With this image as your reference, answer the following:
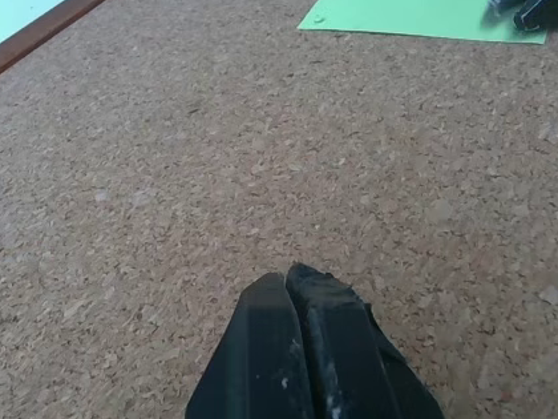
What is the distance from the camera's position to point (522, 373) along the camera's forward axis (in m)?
0.090

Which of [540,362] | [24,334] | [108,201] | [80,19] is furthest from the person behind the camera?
[80,19]

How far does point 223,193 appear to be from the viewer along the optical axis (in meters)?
0.132

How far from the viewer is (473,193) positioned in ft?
0.391

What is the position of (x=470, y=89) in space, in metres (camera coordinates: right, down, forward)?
(0.051, -0.032, 0.144)

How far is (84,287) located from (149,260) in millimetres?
17

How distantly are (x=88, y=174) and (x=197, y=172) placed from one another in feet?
0.111

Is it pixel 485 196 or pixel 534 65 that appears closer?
pixel 485 196

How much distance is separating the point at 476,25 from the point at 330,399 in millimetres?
141

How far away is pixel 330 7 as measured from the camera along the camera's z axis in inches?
7.41

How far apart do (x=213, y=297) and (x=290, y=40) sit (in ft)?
0.337

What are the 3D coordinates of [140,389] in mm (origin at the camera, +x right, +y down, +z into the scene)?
(-27, 36, 99)

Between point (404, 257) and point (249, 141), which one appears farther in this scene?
point (249, 141)

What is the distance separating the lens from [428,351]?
9.5 centimetres

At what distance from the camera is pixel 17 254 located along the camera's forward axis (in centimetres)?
13.0

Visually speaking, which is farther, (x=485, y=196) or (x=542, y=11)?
(x=542, y=11)

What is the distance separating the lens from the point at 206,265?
0.385 feet

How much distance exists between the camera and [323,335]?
0.072m

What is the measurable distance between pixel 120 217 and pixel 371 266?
0.066 m

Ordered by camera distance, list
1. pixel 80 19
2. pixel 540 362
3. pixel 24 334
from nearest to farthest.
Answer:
pixel 540 362 < pixel 24 334 < pixel 80 19

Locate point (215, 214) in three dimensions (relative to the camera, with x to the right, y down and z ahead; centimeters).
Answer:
(-1.6, 0.2, 12.8)

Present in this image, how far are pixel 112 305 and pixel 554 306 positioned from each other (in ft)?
0.296

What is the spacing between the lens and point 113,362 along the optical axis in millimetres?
104
